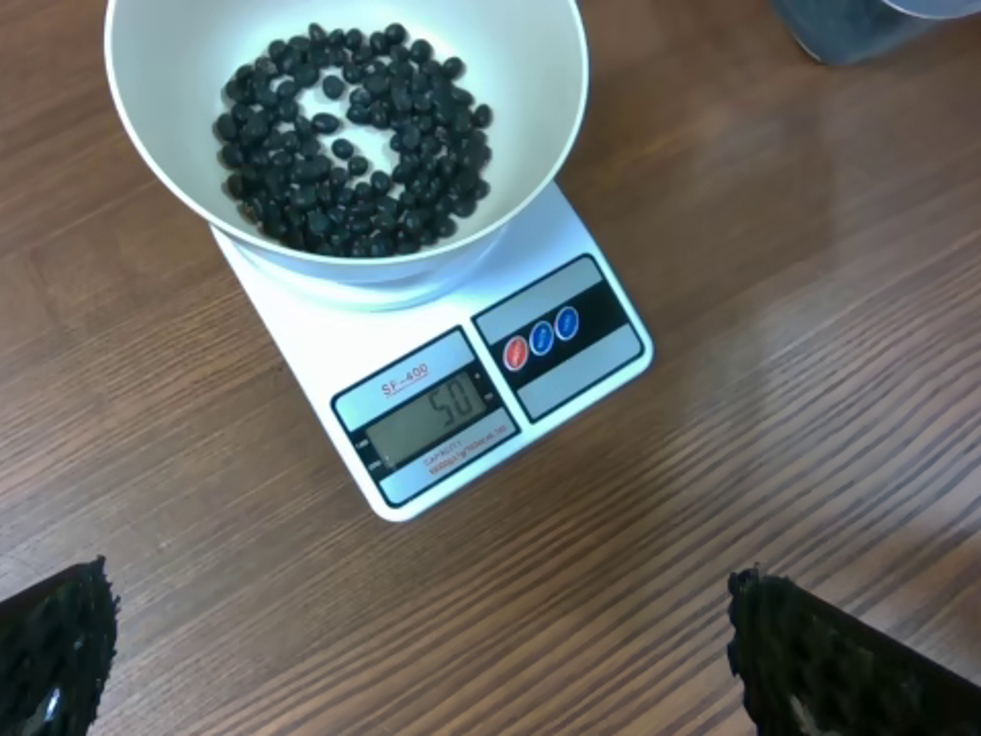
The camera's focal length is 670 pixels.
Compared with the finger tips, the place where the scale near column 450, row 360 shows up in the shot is higher.
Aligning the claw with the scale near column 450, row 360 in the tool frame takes 0.6 cm to the right and 5.4 cm down.
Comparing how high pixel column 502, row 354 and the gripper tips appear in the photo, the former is higher.
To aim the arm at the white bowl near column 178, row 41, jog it 10.0 cm to the left and 7.4 cm up.
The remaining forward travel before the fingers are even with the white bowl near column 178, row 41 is 21.4 cm.
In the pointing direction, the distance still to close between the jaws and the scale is 19.6 cm.
